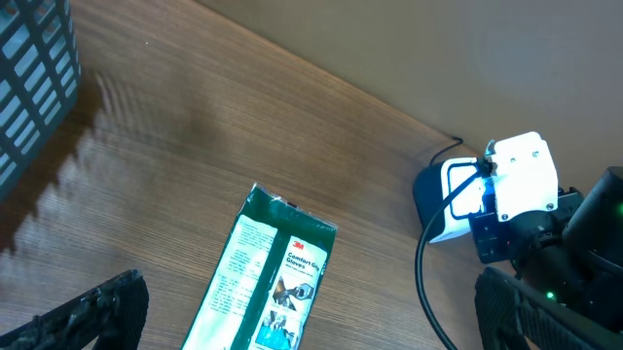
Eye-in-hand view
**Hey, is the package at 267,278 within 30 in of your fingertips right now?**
yes

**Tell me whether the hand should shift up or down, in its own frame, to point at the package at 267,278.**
down

